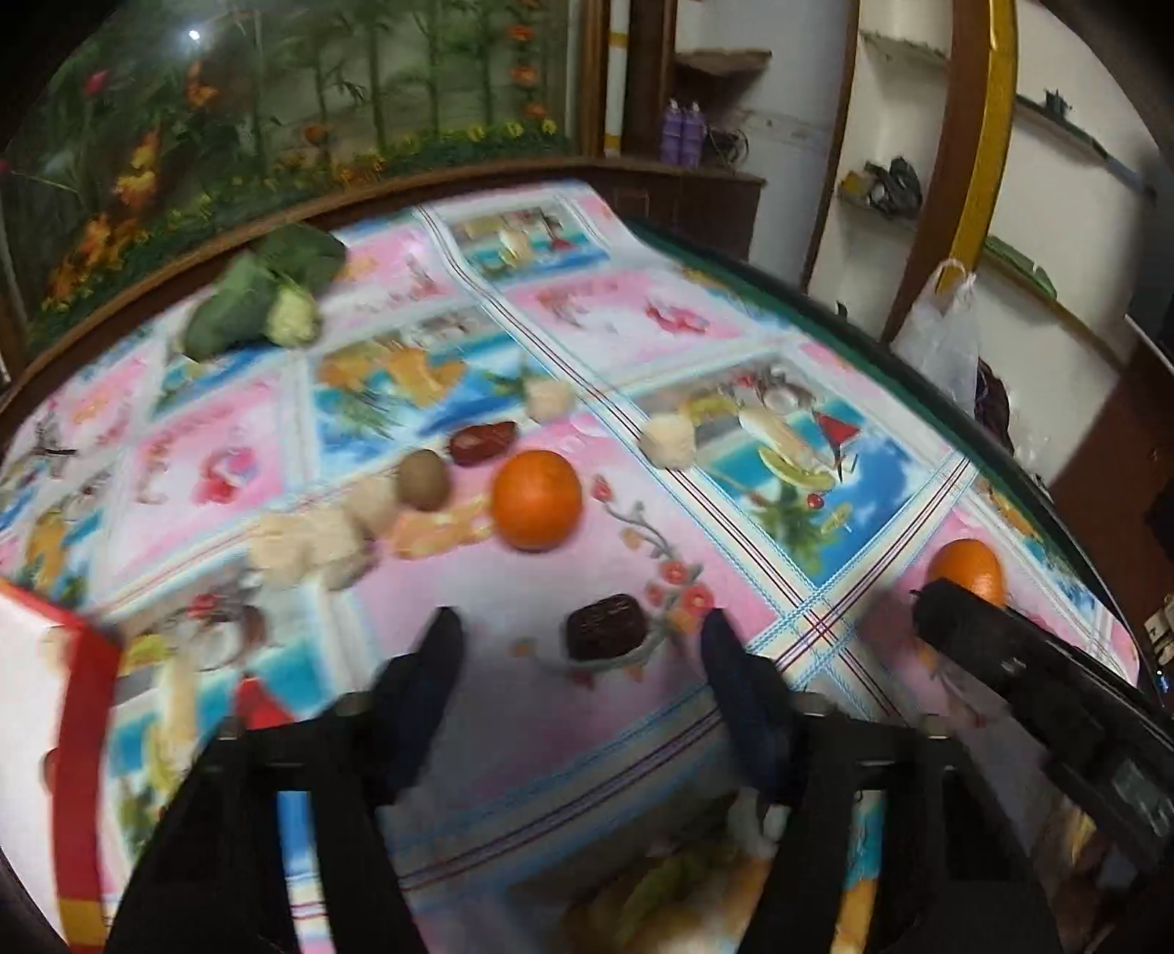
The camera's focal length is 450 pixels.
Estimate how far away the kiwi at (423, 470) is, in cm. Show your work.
True size ≈ 2.2 cm
Edge pixels: (423, 449), (423, 511)
Size in pixels = 511 - 449 = 62 px
Distance = focal length * true size / size in pixels = 450 * 2.2 / 62 = 16.0 cm
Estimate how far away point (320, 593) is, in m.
0.14
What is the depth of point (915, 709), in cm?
11.1
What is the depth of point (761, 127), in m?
1.01
